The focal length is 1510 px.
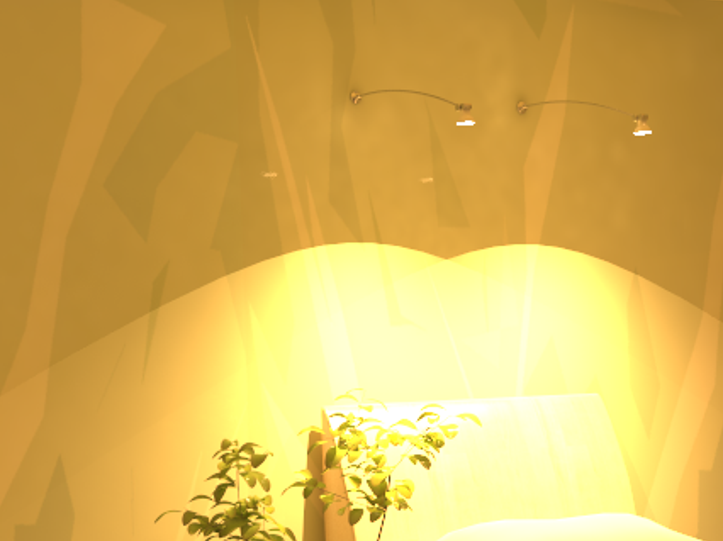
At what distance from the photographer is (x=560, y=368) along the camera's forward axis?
483cm

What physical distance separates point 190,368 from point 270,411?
28 cm

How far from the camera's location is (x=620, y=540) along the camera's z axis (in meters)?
4.04

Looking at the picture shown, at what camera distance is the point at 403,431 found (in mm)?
4361

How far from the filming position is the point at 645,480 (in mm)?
4998

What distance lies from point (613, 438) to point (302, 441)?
41.4 inches

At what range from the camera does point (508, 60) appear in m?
4.81

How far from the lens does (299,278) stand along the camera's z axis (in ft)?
14.2

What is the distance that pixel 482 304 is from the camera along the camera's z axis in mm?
4684

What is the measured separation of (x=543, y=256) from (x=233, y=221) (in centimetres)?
111

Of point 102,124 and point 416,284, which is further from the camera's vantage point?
point 416,284

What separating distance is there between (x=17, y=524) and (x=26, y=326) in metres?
0.52

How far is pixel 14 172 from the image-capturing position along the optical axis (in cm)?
386

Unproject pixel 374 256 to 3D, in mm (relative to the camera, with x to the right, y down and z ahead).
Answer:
(34, -39, 4473)

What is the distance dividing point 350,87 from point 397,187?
33 centimetres

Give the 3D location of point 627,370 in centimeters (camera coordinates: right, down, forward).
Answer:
(84, 32, 499)

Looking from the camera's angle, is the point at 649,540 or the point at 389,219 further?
the point at 389,219

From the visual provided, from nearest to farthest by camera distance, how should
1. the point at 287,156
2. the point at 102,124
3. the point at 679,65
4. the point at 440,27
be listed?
the point at 102,124, the point at 287,156, the point at 440,27, the point at 679,65

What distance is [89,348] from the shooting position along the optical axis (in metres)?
3.94

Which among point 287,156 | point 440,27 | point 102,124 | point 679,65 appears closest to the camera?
point 102,124

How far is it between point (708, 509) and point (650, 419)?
387mm

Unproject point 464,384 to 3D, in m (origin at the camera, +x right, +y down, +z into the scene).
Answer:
(0.31, 0.35, 4.62)
